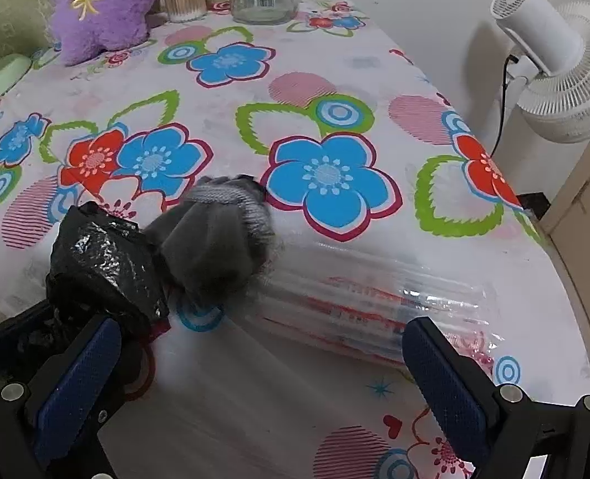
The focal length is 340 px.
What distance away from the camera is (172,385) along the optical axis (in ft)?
0.433

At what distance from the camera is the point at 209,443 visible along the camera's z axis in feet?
0.389

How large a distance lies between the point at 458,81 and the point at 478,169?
54.4cm

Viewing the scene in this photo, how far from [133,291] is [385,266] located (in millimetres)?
115

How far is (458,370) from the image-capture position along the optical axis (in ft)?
0.270

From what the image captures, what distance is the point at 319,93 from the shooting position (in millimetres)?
252

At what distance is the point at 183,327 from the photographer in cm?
14.7

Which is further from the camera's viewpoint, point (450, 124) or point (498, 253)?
point (450, 124)

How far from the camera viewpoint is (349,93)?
0.832ft

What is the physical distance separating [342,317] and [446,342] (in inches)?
2.36

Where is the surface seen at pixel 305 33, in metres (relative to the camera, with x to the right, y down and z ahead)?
(0.017, -0.225, 0.327)

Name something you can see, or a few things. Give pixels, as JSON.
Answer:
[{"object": "clear plastic packet", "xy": [375, 308]}]

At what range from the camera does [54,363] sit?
74 millimetres

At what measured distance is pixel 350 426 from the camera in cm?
12.4

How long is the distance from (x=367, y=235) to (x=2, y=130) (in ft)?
1.225

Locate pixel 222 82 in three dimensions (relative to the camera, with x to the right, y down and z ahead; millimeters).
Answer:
(-60, -133, 265)

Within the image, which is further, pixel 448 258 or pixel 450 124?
pixel 450 124

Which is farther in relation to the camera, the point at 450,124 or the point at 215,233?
the point at 450,124
